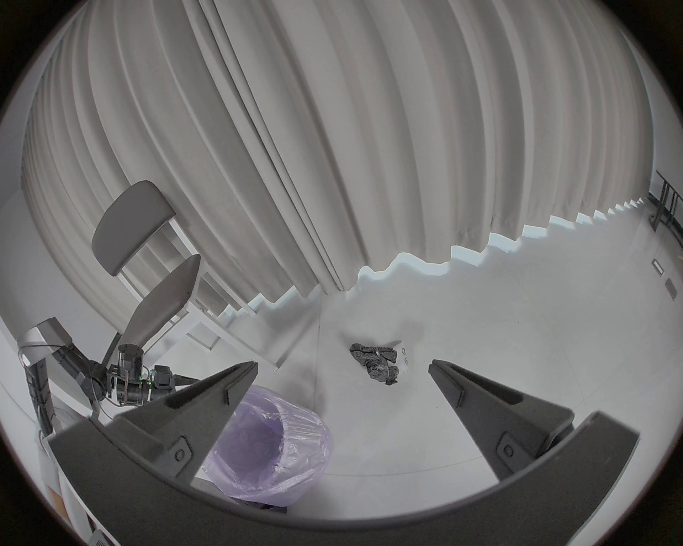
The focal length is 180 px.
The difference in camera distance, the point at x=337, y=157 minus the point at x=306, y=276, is -0.31 metres.
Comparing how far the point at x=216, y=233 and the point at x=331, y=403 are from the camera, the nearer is the point at x=331, y=403.
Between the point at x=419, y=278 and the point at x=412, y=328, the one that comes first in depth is the point at x=412, y=328.
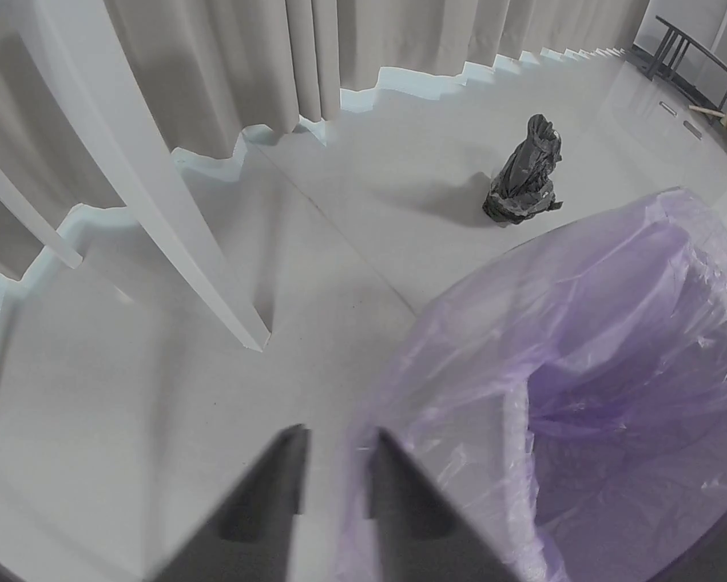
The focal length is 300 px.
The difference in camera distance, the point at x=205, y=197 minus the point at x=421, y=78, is -0.22 metres.
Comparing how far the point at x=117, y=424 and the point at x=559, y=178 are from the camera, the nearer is the point at x=117, y=424.
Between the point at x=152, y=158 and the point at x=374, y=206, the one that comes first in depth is the point at x=152, y=158.
